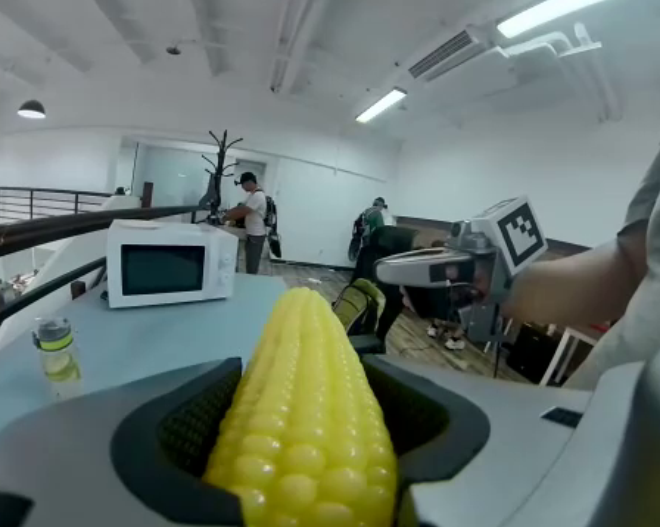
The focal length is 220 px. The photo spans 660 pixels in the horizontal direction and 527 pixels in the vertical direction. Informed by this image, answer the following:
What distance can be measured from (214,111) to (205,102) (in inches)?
10.02

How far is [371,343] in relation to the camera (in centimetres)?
92.6

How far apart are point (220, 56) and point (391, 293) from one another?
4.386m

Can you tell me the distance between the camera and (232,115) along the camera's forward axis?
3.391 m

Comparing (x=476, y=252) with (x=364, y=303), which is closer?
(x=476, y=252)

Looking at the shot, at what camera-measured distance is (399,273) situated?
245mm

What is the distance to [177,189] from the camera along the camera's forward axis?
4.252 metres

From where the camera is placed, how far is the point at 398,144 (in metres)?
4.633

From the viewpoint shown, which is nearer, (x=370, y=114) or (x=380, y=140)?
(x=370, y=114)

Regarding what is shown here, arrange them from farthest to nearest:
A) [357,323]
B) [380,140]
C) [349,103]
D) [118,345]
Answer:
[380,140], [349,103], [357,323], [118,345]

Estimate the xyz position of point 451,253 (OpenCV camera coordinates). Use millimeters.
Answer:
(143, -10, 252)

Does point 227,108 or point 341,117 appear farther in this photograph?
point 341,117

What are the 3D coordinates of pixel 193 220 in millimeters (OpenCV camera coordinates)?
(-1609, -515, 2312)

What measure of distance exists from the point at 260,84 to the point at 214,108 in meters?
0.990

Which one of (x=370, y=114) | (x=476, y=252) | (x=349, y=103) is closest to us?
(x=476, y=252)

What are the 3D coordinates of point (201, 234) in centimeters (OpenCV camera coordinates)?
(-42.7, -9.5, 66.1)

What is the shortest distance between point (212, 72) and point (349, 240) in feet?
14.136

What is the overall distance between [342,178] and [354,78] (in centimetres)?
194.0

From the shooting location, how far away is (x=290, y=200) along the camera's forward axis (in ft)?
14.011

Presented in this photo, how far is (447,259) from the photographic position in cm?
23.8

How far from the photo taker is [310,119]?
388.9cm

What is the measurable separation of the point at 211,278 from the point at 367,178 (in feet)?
14.824

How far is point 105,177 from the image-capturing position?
2.874 meters
